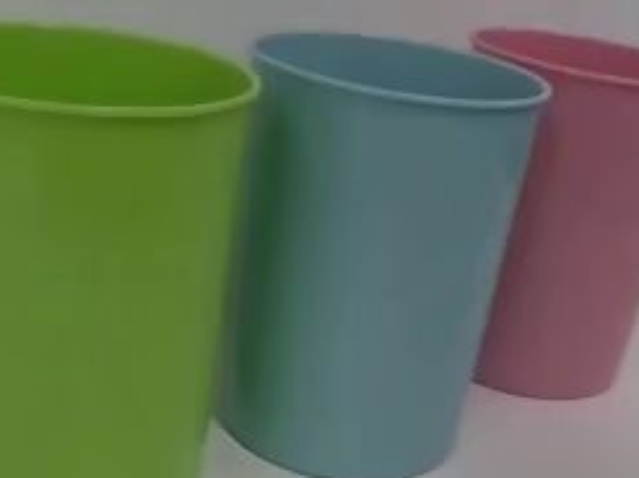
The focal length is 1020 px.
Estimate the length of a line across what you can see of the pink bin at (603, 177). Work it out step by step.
True size ≈ 24.3 cm
Edges: (590, 40), (590, 393)
Size in the image = 393 − 40 = 353 px
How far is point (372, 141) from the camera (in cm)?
47.0
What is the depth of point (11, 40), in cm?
48.1
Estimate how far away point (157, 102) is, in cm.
50.3
